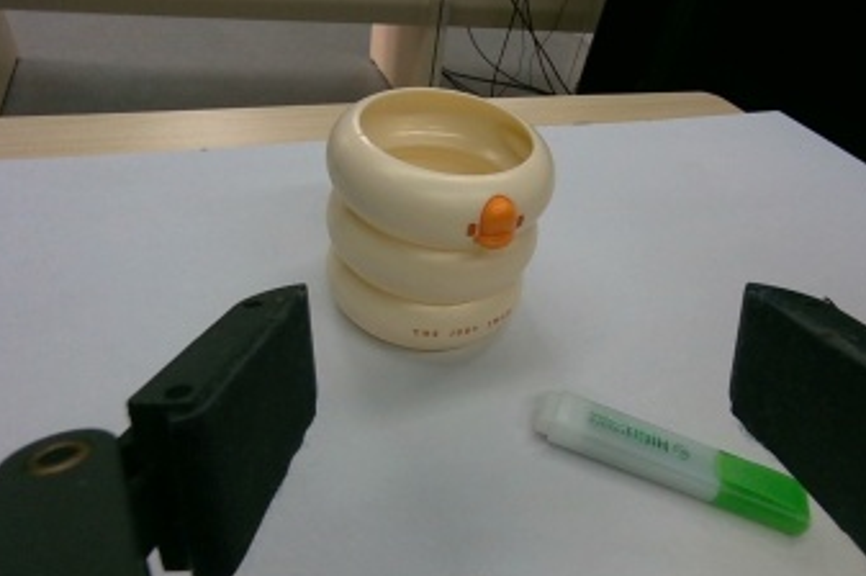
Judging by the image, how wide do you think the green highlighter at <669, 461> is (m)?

0.024 m

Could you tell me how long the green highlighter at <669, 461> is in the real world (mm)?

121 mm

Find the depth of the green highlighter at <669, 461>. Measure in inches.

9.4 in

